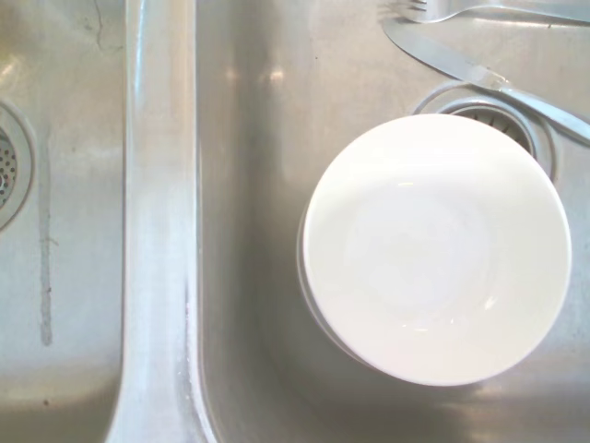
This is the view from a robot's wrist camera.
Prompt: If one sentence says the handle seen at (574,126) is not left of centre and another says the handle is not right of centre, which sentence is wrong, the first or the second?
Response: the second

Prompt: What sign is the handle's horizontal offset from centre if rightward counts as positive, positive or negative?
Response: positive

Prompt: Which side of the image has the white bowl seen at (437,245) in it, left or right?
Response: right

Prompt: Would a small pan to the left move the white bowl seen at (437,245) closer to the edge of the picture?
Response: yes

